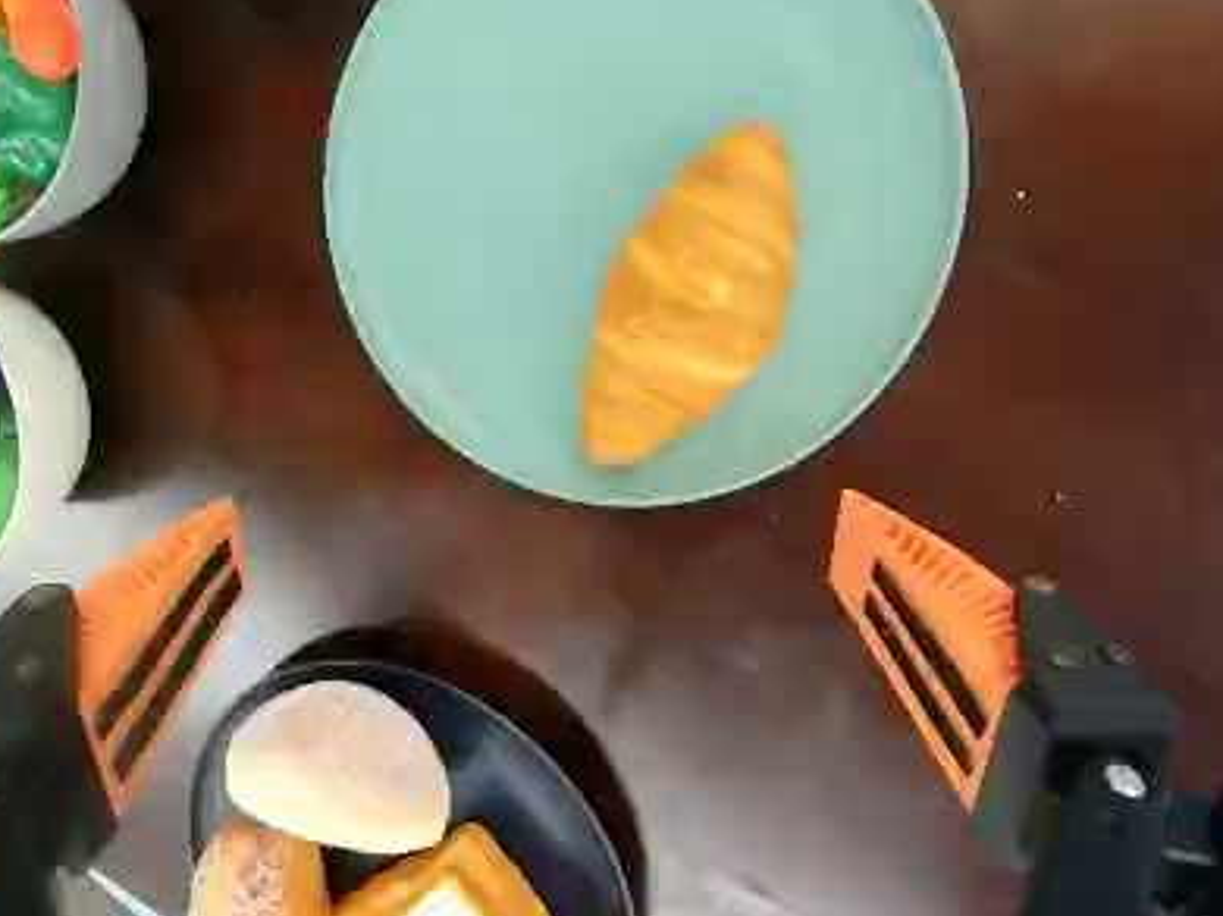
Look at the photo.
**The golden croissant or the round blue-green plate at <493, 105>, which is larger in reality?**
The round blue-green plate

**To reach the bun, which way would the black plate at <603, 867> need to slide across the image, right or left?**
Left

**To get the round blue-green plate at <493, 105> onto the bun, is the required image direction down or up?**
Down

**Tell me whether the golden croissant is left or right of the bun in the image.**
Right

**Compared with the black plate at <603, 867>, is the round blue-green plate at <493, 105> down or up in the picture?**
Up

**can you tell me if the golden croissant is down or up from the bun in the picture?**
Up

**Horizontally, relative to the round blue-green plate at <493, 105>, is the golden croissant left or right in the picture?**
Right

